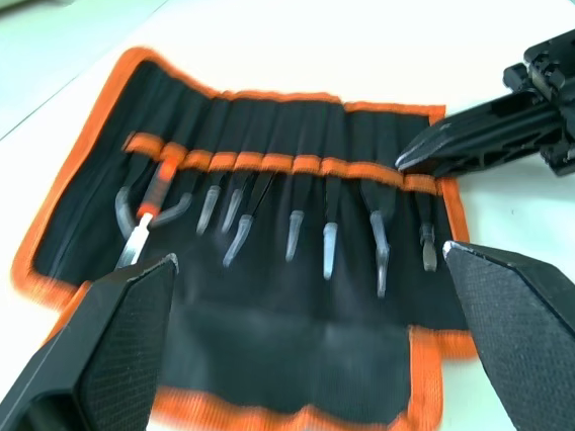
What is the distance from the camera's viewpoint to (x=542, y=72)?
0.177 metres

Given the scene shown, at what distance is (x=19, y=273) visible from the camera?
0.156m

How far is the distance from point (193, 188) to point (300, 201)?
0.186 feet

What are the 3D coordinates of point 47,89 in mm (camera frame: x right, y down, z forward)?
(-145, -76, 235)

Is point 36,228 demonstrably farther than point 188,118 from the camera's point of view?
No

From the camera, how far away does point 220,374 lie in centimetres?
14.3

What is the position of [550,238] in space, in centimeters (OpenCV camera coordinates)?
(12.2, 1.1, 18.7)

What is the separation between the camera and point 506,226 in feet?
0.630

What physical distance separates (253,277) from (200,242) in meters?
0.033

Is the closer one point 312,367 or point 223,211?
point 312,367

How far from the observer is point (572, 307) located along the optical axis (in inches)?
2.54

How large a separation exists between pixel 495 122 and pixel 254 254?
129mm

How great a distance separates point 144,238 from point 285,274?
6.9cm

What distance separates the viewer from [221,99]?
0.245 meters

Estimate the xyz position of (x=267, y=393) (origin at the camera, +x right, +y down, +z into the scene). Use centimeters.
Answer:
(-0.7, 6.3, 14.0)

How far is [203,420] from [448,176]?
0.165m

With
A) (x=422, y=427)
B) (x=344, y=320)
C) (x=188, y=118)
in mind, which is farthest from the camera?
(x=188, y=118)

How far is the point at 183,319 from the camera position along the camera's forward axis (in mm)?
162

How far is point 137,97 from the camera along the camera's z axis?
23.1 centimetres

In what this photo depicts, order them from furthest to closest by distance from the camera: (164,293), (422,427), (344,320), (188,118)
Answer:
(188,118) → (344,320) → (422,427) → (164,293)

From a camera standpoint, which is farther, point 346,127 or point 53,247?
point 346,127

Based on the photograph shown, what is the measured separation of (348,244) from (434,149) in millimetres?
65

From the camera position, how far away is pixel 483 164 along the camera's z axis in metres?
0.202
